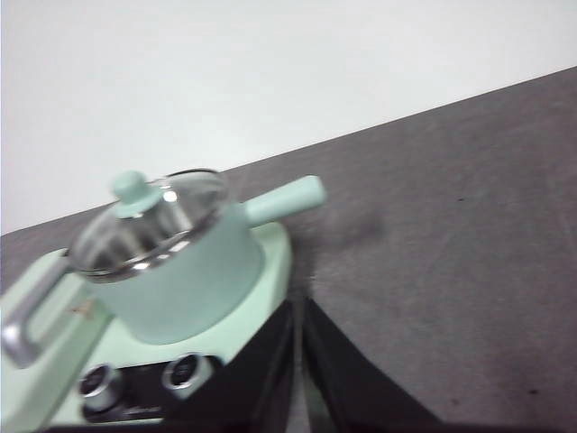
**Question:** In the actual world, the spot at [367, 265] is how far from the spot at [39, 112]? Answer in a sentence.
**Answer:** It's about 730 mm.

**Question:** Can you see whether the spot at [242, 27] or the spot at [367, 265] is farther from the camera? Answer in a sentence.
**Answer:** The farther one is the spot at [242, 27].

**Question:** Tell me the distance from the viewpoint to the spot at [453, 33]. Tell me briefly.
**Answer:** Estimated at 634 mm.

**Question:** Between the spot at [389, 199] and the spot at [30, 157], what's closest to the camera? Answer in a sentence.
**Answer:** The spot at [389, 199] is closer.

**Question:** Figure out whether the spot at [39, 112] or the spot at [514, 274] is nearer the camera. Answer in a sentence.
**Answer:** The spot at [514, 274] is the nearer one.

**Question:** Please give distance of the spot at [389, 199] from the spot at [514, 274]. Tell me briefly.
**Answer:** About 193 mm apart.

